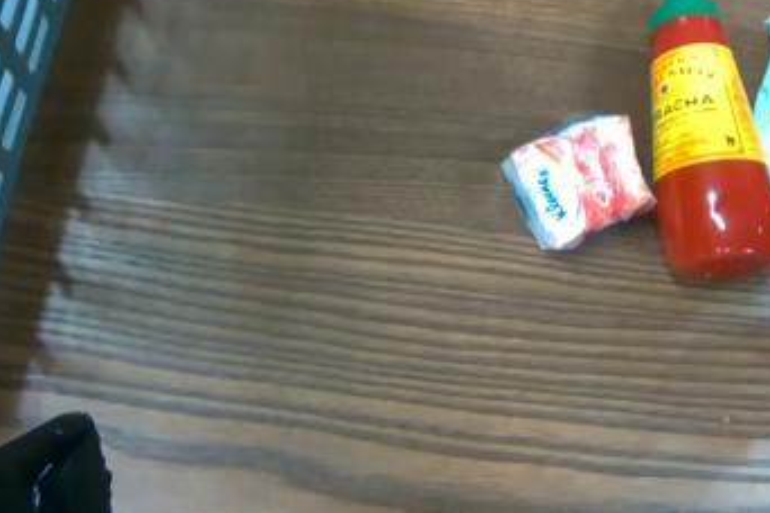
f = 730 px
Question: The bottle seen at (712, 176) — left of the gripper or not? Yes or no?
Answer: no

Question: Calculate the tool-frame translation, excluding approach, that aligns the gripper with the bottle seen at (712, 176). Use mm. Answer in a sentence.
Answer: It's 126mm to the right and 81mm down in the gripper's frame.

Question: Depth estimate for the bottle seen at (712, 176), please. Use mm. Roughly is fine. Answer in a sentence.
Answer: It's 364mm away.

